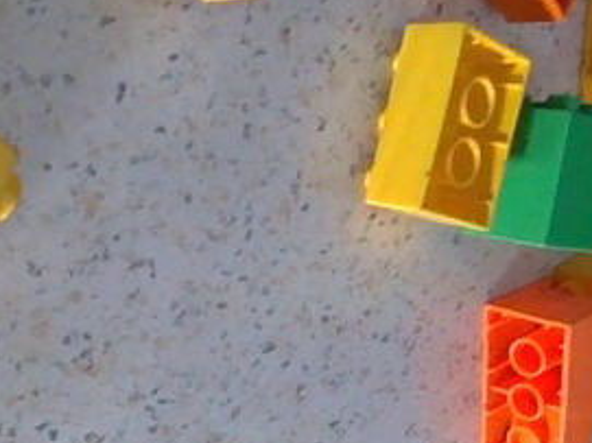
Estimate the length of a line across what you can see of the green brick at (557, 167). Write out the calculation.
Physical span ≈ 4.3 cm
Edge pixels: (541, 245), (573, 96)
Span in pixels = √((573 − 541)² + (245 − 96)²) = 152 px
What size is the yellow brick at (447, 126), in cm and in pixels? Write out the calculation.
Physical span ≈ 4.8 cm
Edge pixels: (426, 215), (471, 26)
Span in pixels = √((471 − 426)² + (215 − 26)²) = 194 px
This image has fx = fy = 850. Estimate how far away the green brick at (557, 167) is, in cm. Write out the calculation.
Distance = focal length × physical span / span in pixels = 850 × 4.3 / 152 = 24.0 cm
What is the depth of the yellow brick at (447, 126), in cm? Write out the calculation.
Distance = focal length × physical span / span in pixels = 850 × 4.8 / 194 = 21.0 cm
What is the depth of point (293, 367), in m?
0.231
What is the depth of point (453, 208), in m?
0.223
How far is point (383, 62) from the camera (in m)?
0.226
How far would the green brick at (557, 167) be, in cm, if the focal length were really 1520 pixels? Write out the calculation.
Distance = focal length × physical span / span in pixels = 1520 × 4.3 / 152 = 43.0 cm
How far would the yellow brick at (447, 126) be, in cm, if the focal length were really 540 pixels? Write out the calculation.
Distance = focal length × physical span / span in pixels = 540 × 4.8 / 194 = 13.4 cm
